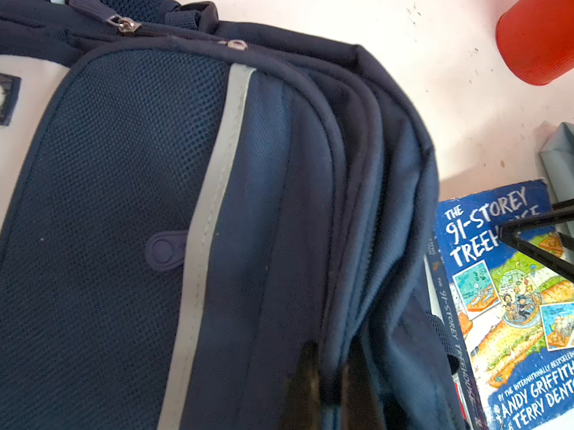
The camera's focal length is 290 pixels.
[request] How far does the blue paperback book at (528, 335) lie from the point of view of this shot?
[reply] 24.7 cm
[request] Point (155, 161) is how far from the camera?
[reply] 13.0 cm
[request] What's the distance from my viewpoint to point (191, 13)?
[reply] 19.0 cm
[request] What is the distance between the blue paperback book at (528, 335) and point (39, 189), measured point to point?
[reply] 36.3 cm
